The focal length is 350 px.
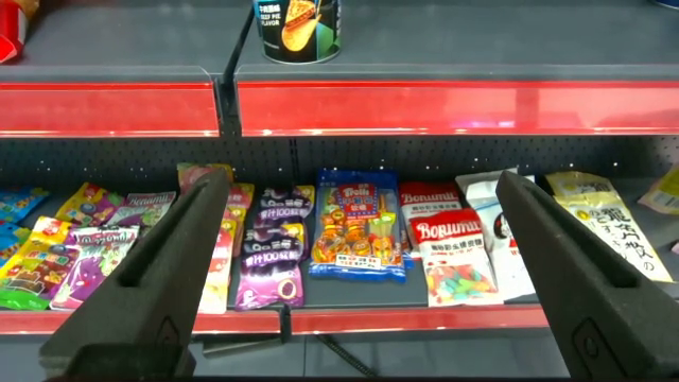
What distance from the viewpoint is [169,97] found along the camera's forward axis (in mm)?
253

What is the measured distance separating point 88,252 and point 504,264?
0.715 meters

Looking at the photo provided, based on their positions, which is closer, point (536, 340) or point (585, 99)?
point (585, 99)

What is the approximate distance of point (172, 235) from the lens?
0.098 meters

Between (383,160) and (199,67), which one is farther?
(383,160)

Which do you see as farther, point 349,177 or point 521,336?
point 521,336

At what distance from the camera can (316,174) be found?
2.339 feet

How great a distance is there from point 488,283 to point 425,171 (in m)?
0.262

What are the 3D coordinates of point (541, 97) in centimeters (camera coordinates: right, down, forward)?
(15.1, -7.6, 25.8)

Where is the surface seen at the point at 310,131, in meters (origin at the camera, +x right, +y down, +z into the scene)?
(-0.023, -0.051, 0.262)

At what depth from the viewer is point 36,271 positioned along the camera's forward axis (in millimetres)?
591

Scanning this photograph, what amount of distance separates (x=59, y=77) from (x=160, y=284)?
259 mm

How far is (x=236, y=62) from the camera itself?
28.0cm

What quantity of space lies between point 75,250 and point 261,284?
365mm

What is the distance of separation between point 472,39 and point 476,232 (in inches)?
15.07

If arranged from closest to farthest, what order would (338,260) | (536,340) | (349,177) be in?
(338,260), (349,177), (536,340)

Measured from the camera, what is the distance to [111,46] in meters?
0.287

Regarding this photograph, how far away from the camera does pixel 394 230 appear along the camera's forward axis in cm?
61.9

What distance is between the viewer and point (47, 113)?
260mm

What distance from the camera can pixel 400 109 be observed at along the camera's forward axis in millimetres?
259

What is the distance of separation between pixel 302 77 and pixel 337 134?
4.8 cm

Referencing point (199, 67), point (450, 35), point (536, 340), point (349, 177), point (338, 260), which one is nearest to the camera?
point (199, 67)

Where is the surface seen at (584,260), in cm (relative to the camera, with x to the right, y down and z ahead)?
(6.4, 1.6, 9.1)
